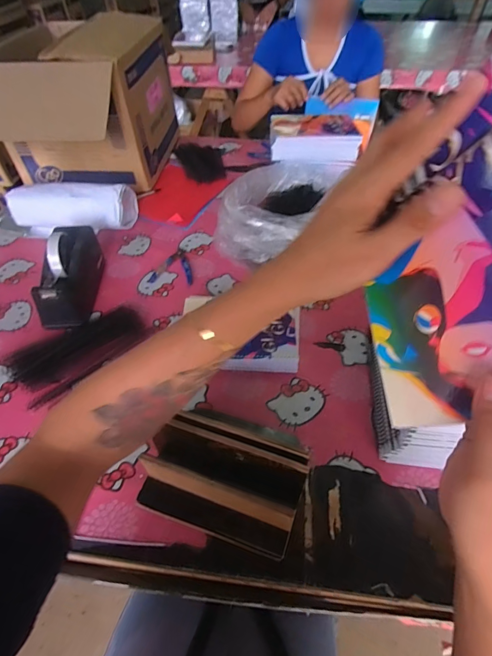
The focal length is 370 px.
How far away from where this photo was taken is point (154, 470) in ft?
1.46

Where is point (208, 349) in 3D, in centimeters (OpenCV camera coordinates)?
(-2.9, 1.7, 29.0)

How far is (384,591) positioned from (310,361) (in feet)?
1.08

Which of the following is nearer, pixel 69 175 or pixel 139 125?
pixel 139 125

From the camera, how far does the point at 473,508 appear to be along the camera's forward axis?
20.0cm

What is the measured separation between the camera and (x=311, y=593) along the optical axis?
1.377ft

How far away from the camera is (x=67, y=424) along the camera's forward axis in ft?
0.94

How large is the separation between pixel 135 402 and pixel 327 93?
1.13 metres

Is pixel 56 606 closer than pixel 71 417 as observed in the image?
No

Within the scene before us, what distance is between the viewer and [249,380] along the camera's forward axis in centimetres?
59.9

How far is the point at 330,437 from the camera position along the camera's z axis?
1.757 ft

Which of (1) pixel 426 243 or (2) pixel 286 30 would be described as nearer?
(1) pixel 426 243

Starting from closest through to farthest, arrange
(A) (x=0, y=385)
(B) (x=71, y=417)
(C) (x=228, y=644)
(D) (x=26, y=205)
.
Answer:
1. (B) (x=71, y=417)
2. (C) (x=228, y=644)
3. (A) (x=0, y=385)
4. (D) (x=26, y=205)

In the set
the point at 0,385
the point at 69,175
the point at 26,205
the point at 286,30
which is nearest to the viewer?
the point at 0,385

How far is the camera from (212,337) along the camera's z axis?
0.943ft

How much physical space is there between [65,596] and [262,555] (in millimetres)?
1055

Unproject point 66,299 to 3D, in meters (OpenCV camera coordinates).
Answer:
(-0.320, -0.050, 0.662)

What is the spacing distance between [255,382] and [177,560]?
267mm

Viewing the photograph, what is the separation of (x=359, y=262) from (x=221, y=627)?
1.863ft

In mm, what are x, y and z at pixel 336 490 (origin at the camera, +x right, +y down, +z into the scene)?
(120, 216, 486)

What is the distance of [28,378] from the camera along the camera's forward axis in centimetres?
60.7

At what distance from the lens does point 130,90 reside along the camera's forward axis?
2.889 feet

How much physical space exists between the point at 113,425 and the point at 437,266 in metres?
0.26
